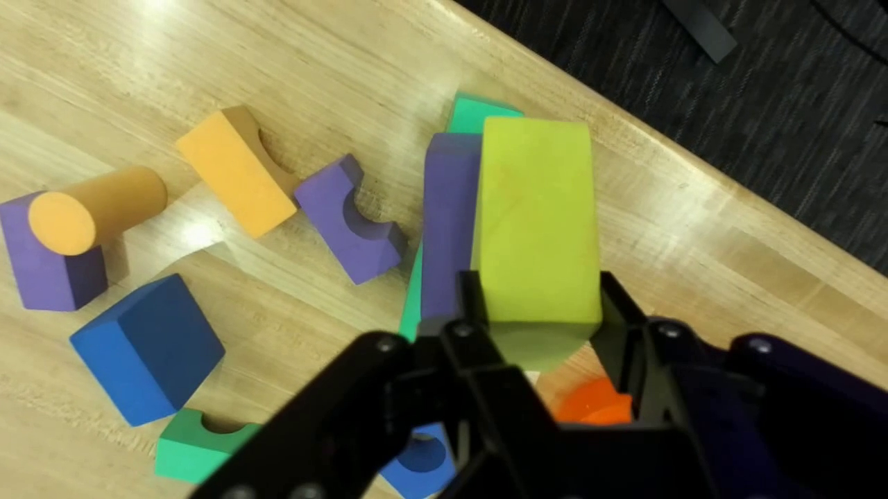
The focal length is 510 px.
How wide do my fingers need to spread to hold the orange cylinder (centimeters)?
3.9
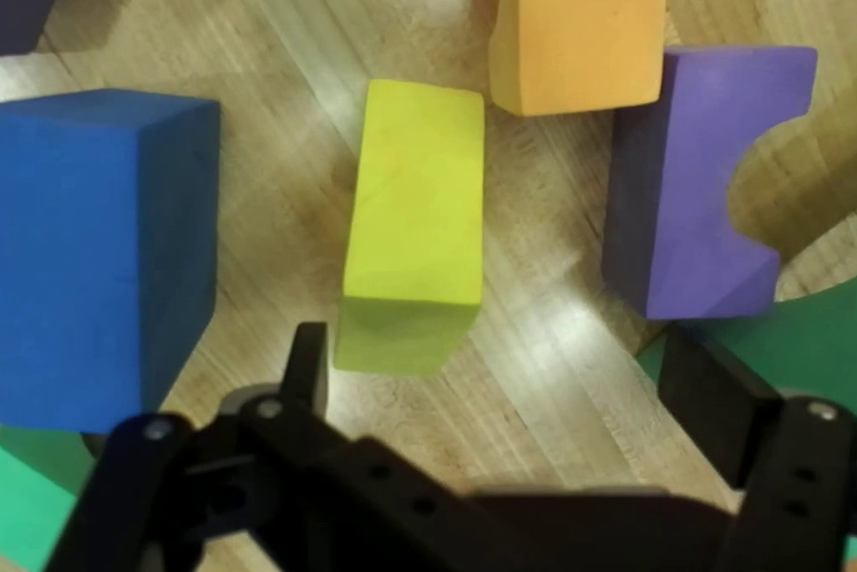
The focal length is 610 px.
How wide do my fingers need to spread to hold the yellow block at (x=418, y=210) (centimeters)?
3.7
